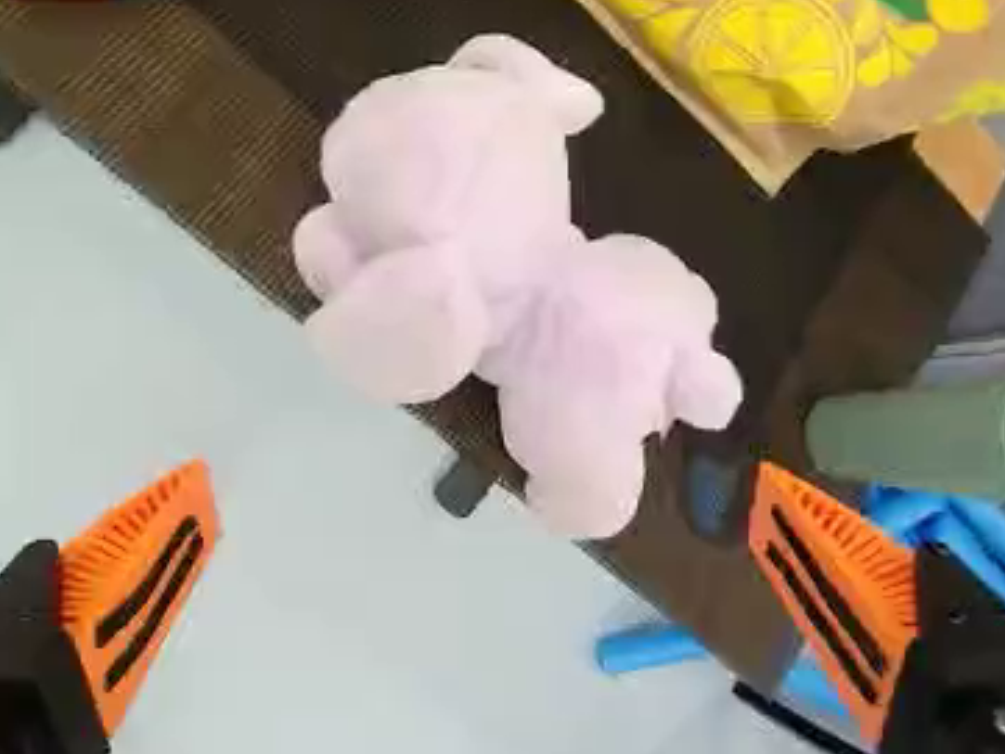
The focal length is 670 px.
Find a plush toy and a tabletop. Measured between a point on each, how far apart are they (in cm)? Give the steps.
Plush toy: pixel (452, 179), depth ≈ 27.4 cm
Tabletop: pixel (235, 107), depth ≈ 41.9 cm
Gap across the image ≈ 16.5 cm
Depth gap = 41.9 − 27.4 = 14.5 cm
Straight-line distance = √(gap across the image² + depth gap²) = √(16.5² + 14.5²) = 22.0 cm
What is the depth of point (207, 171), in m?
0.410
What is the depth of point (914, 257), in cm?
61.4
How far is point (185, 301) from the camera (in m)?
0.956
